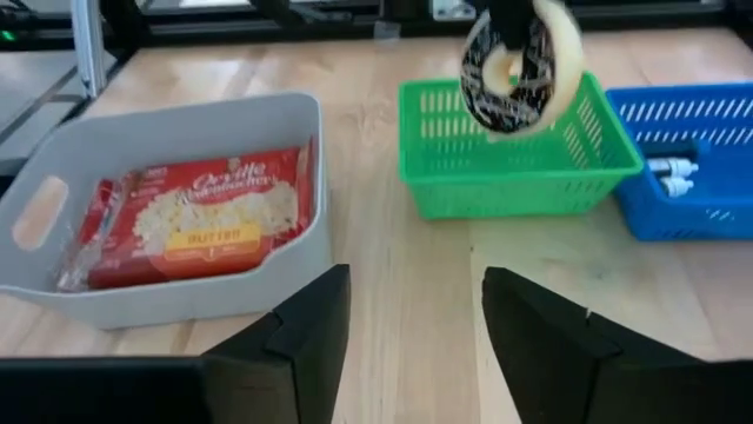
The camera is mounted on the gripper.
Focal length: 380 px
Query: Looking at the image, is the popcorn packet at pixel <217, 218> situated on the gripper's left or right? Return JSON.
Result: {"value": "left"}
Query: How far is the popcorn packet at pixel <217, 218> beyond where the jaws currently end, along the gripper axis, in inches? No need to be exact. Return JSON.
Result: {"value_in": 5}
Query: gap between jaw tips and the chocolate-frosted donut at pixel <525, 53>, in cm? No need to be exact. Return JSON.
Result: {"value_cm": 18}
